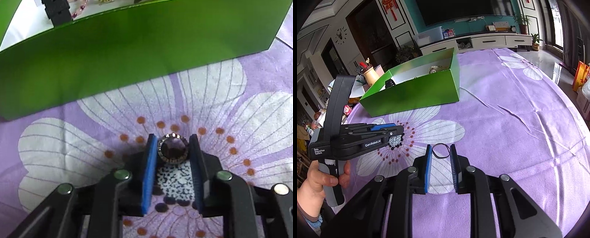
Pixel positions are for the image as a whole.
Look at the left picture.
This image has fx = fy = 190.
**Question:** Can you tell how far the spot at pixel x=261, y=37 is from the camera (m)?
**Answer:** 0.135 metres.

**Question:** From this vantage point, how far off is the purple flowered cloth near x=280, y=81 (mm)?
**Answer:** 145 millimetres.

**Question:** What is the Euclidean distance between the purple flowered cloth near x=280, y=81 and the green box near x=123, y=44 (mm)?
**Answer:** 146 millimetres.

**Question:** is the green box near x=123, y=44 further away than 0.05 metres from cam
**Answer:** Yes.

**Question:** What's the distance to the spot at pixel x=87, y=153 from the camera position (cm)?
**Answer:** 13.6 centimetres.

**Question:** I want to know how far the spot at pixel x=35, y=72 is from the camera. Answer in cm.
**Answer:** 10.9 centimetres.

